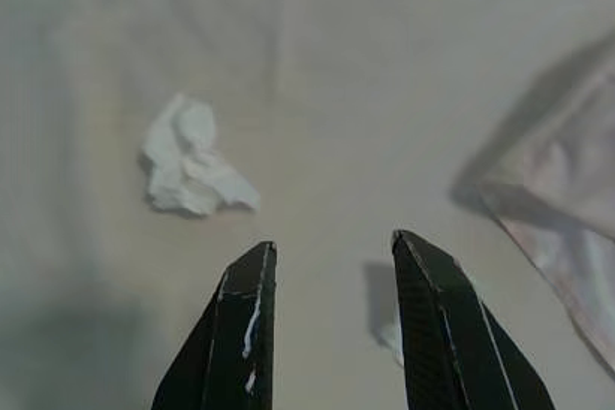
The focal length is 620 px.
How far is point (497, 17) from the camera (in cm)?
38.9
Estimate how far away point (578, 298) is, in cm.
28.4
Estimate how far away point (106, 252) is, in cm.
32.1
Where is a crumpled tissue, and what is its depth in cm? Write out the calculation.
Position in the image: (190, 157)
Edge pixels: (145, 192), (217, 152)
Size in pixels = sqrt((217 - 145)**2 + (192 - 152)**2) = 82 px
Real size ~ 4.4 cm
Depth = focal length * real size / size in pixels = 620 * 4.4 / 82 = 33.3 cm
